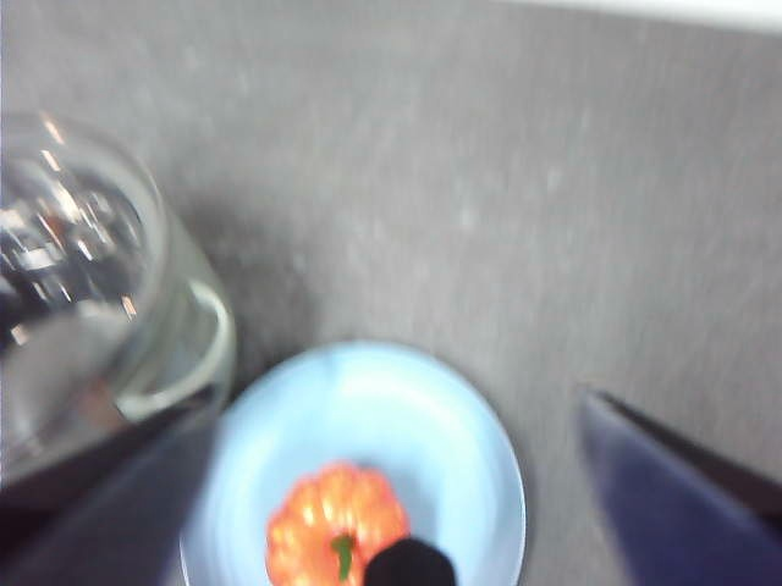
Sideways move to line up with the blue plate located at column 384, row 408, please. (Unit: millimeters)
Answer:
left 11
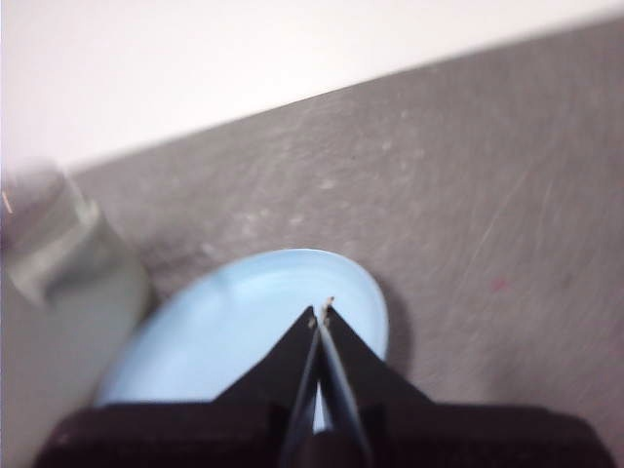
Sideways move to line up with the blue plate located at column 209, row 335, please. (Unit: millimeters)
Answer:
left 85
